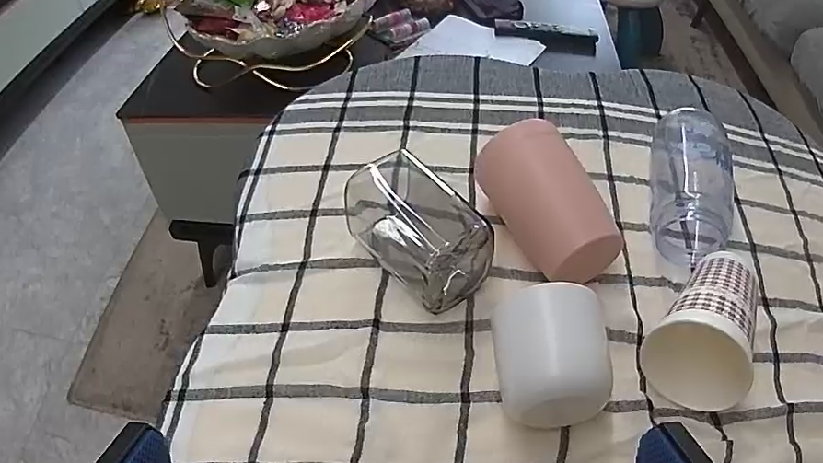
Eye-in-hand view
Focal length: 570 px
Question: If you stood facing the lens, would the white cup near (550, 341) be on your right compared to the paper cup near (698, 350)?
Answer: yes

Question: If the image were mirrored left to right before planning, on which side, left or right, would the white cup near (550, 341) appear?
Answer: left

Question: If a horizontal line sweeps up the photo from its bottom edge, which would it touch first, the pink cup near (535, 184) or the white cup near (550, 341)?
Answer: the white cup

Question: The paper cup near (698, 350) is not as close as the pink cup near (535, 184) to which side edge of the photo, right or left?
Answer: left

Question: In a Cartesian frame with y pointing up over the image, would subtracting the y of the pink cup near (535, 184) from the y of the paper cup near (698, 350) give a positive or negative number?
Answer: negative

